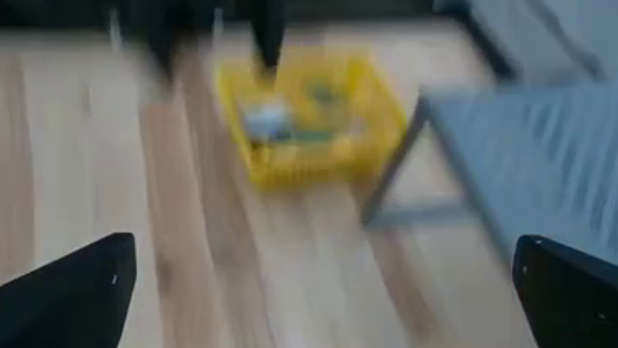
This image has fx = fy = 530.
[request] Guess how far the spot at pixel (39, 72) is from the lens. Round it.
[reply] ~0.49 m
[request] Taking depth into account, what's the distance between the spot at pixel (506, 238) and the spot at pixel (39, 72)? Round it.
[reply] ~0.44 m
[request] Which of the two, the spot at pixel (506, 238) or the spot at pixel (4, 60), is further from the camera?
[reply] the spot at pixel (4, 60)
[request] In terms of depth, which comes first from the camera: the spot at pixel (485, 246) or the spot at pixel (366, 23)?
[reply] the spot at pixel (485, 246)
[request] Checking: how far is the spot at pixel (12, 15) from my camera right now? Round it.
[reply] ~0.51 m
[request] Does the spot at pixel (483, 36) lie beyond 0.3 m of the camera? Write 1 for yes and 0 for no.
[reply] 1
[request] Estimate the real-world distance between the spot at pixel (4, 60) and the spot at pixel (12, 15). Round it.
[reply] ~0.05 m
